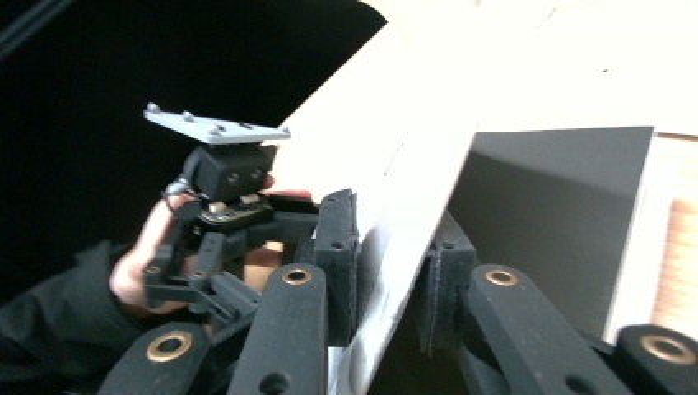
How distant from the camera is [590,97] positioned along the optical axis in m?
0.23

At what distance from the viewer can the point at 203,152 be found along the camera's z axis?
217 mm

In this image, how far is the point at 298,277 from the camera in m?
0.07

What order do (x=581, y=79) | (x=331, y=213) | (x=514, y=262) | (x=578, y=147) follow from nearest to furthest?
(x=331, y=213) → (x=514, y=262) → (x=578, y=147) → (x=581, y=79)

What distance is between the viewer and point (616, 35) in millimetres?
255

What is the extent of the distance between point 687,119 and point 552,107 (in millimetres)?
74

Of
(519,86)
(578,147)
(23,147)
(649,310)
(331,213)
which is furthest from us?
(23,147)

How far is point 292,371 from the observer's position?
4.8 cm

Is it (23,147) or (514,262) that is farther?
(23,147)

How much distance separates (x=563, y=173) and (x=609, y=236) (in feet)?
0.16

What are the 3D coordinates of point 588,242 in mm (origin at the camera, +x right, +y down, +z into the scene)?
(116, 22, 171)

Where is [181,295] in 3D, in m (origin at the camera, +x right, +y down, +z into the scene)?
(-0.079, 0.047, 0.169)

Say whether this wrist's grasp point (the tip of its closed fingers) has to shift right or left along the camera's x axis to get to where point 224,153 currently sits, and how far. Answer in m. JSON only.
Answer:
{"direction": "left", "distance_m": 0.086}

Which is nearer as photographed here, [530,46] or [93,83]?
[530,46]

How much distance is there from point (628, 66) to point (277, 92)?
0.80 meters

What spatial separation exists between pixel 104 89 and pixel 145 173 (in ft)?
0.67

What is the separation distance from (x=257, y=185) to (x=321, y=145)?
188 millimetres

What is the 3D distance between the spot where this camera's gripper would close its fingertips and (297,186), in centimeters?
28.3

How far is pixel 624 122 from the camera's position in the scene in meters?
0.20

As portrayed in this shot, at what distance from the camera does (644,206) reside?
0.548 ft

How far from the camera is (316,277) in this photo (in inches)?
2.77

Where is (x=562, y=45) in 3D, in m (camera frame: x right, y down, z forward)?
(0.170, -0.121, 0.283)

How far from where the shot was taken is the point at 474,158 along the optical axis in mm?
255

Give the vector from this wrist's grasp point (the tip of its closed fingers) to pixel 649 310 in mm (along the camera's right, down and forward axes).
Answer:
(110, 38, 28)

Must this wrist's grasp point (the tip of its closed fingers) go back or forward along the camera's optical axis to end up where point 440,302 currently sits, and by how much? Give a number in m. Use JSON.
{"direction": "back", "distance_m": 0.033}

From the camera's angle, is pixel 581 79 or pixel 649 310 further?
pixel 581 79

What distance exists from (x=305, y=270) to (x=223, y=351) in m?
0.02
